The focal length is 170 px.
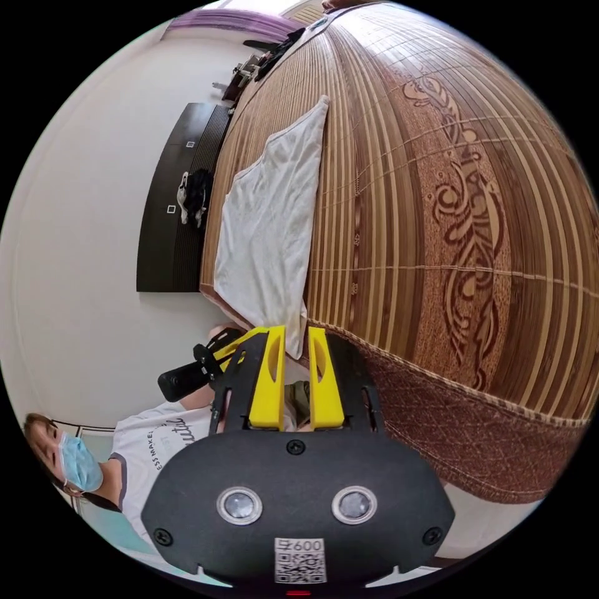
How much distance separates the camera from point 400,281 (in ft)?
0.389

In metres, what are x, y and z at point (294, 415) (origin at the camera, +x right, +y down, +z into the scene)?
(-0.006, 0.364, 0.530)

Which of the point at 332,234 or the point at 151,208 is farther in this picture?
the point at 151,208

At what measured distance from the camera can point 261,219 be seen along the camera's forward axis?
13.60 inches

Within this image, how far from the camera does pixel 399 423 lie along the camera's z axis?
10.8 cm

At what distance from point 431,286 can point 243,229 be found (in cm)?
44.7

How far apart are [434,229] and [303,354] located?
0.214 metres

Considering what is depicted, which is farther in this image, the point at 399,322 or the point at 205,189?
the point at 205,189

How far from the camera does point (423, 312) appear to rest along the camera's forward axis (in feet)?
0.331

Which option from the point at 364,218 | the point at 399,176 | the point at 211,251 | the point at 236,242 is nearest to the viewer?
the point at 399,176

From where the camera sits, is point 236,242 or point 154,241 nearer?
point 236,242

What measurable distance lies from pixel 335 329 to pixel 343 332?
0.046 feet

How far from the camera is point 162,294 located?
4.303ft

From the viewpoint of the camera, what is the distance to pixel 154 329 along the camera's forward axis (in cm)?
131.2

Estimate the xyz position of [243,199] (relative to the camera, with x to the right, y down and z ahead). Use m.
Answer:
(-0.152, -0.307, 0.436)

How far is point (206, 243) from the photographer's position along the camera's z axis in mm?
938

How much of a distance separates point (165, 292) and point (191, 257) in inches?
15.18

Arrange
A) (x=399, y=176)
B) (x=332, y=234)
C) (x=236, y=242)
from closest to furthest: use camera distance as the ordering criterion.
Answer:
(x=399, y=176)
(x=332, y=234)
(x=236, y=242)

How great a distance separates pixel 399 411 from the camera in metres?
0.110

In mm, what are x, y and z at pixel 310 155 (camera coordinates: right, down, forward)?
(21, -234, 211)

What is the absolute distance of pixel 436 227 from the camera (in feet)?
0.285

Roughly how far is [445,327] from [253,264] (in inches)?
14.43

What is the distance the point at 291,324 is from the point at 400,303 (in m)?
0.161
